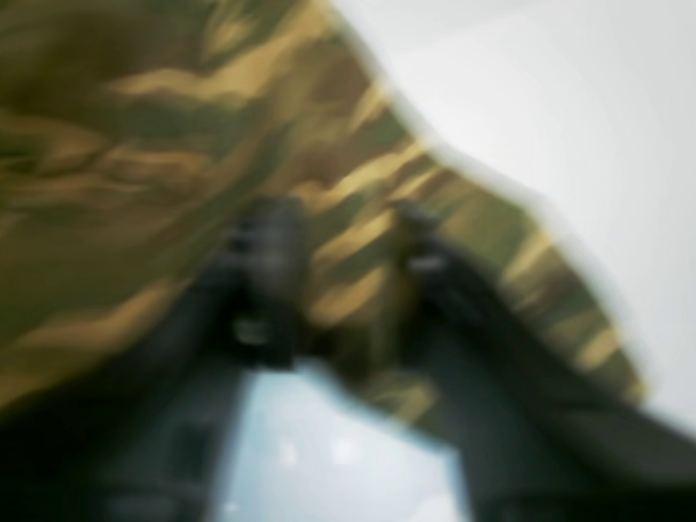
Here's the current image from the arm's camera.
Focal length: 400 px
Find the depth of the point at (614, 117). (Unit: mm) Approximately 193 mm
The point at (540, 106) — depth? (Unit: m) Approximately 0.183 m
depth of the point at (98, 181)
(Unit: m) Approximately 0.130 m
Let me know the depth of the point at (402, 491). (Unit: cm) Approximately 16.0 cm
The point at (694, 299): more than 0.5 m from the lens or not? Nope
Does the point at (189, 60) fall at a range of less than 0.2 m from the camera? Yep
